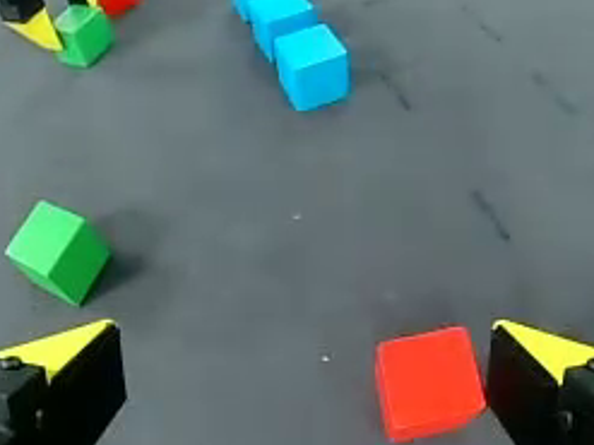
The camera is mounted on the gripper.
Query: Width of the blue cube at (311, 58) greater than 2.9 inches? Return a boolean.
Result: false
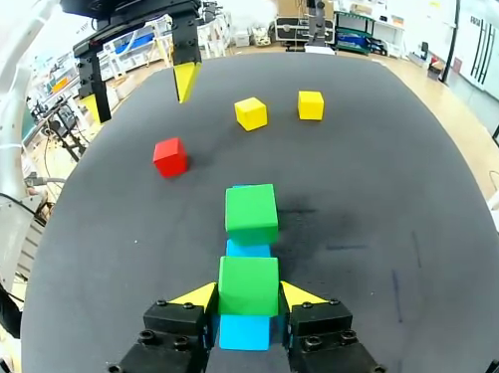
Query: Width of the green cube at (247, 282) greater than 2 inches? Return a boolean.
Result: false
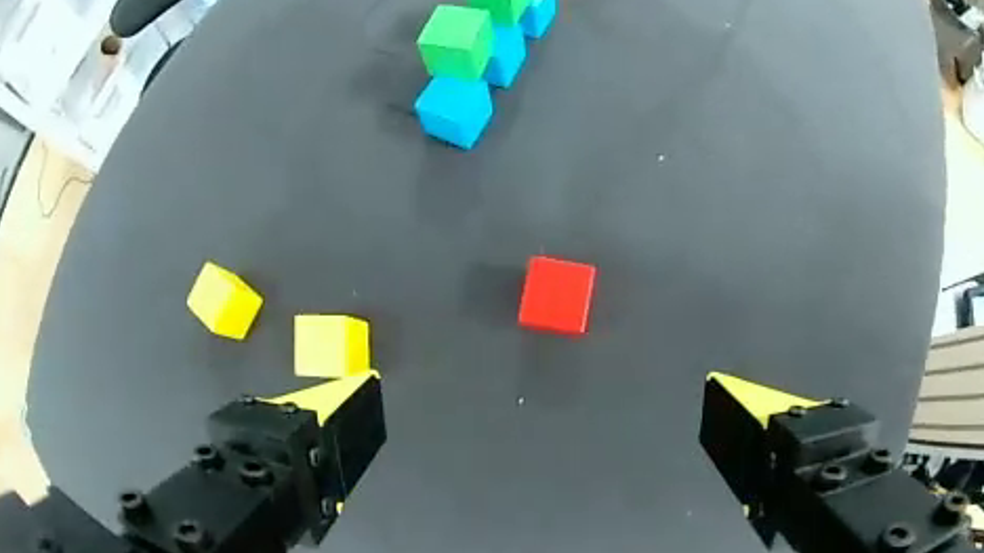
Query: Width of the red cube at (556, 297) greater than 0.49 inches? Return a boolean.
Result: true
